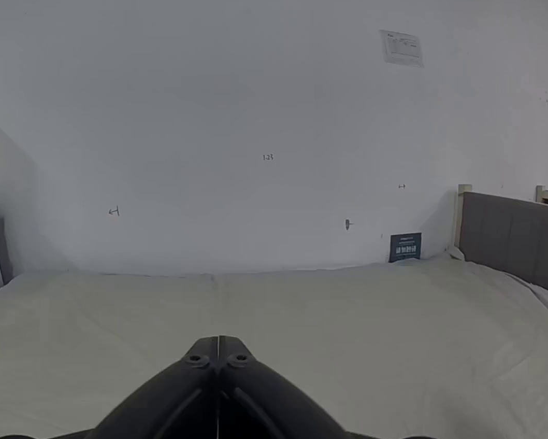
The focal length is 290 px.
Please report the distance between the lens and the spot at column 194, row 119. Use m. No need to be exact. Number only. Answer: 1.08
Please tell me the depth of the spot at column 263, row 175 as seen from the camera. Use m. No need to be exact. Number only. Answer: 1.17
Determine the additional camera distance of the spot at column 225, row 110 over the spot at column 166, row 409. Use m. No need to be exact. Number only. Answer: 1.03
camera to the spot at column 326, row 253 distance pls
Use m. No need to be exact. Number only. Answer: 1.27
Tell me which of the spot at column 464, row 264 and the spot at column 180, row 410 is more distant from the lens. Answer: spot at column 464, row 264
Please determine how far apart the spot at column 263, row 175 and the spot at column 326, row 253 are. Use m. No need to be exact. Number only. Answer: 0.43
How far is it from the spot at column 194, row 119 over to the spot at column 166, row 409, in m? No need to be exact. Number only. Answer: 1.15
